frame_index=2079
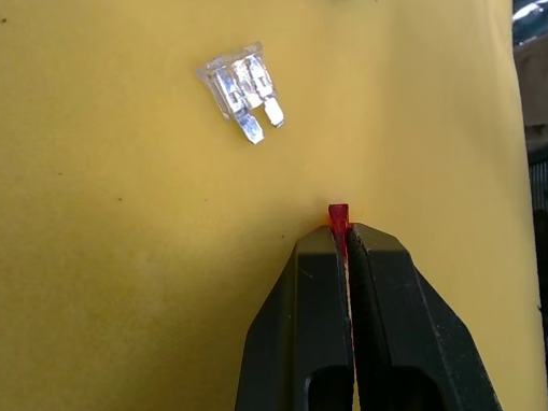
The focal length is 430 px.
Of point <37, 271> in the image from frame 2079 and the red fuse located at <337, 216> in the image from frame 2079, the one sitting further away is the red fuse located at <337, 216> in the image from frame 2079.
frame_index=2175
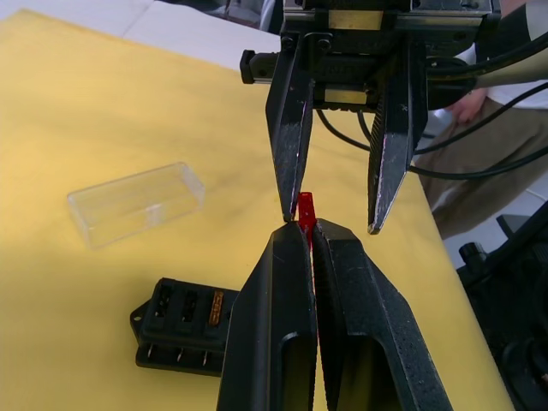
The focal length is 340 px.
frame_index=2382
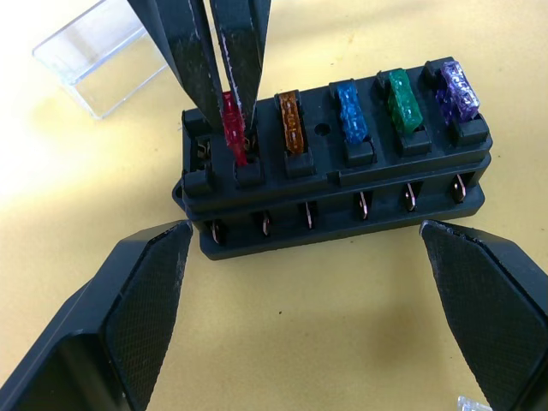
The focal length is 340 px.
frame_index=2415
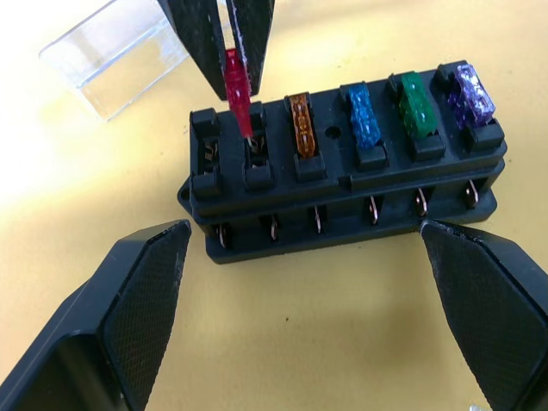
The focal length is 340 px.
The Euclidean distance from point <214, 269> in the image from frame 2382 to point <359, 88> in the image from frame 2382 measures 3.3 inches.
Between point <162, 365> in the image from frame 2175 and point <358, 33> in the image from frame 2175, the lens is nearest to point <358, 33> in the image from frame 2175.
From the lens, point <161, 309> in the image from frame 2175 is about 7.8 inches away.
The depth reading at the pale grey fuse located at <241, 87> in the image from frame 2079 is 3.9 inches.
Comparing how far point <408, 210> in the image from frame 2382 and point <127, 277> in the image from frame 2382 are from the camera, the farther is point <408, 210> in the image from frame 2382.
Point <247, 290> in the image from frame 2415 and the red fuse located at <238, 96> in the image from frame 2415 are 2.5 inches apart.
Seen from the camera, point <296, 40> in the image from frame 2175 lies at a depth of 5.0 inches.
